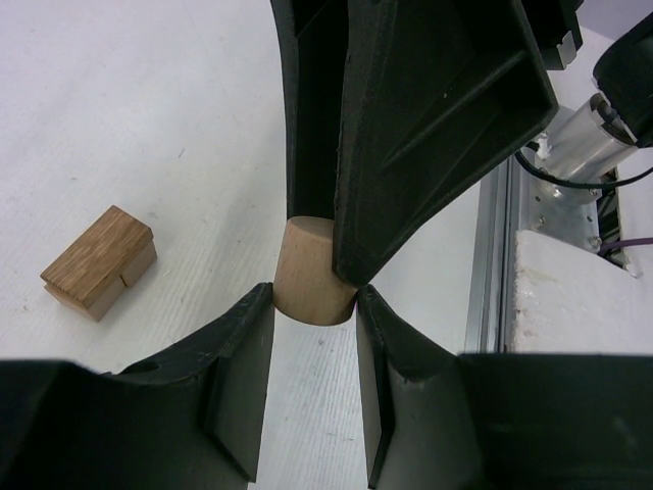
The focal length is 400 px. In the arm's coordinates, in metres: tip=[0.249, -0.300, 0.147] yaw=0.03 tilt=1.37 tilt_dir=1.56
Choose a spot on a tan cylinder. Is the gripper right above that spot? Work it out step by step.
Tan cylinder: at (309, 293)
Spot straight below the gripper: (311, 313)
Gap right in the picture ≈ -0.003 m
Gap up in the picture ≈ 0.002 m
Picture right, in the arm's axes = (cos(yaw), sin(yaw)) = (cos(0.03), sin(0.03)) = (1.000, 0.030)
Picture up, in the arm's axes = (-sin(yaw), cos(yaw)) = (-0.030, 1.000)
Move = gap right × picture right + gap up × picture up = -0.003 × (1.000, 0.030) + 0.002 × (-0.030, 1.000) = (-0.003, 0.002) m
Target = tip + move = (0.249, -0.300) + (-0.003, 0.002) = (0.246, -0.298) m
Distance to move = √((-0.003)² + 0.002²) = 0.004 m
Lined up (within 0.02 m)? 0.004 < 0.02, so yes
